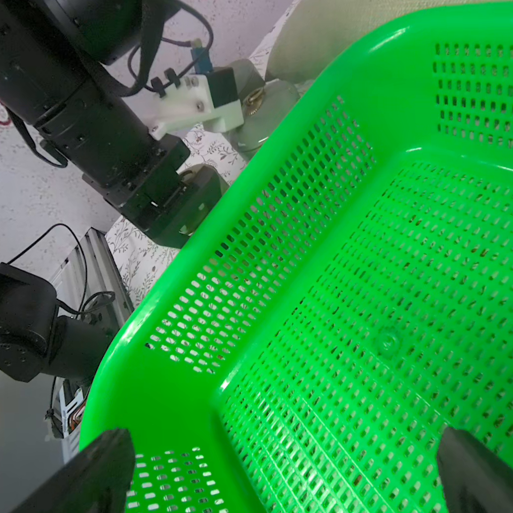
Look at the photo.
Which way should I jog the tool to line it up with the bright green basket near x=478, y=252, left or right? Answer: Right
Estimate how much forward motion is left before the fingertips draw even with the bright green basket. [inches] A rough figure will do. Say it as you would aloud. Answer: Six inches
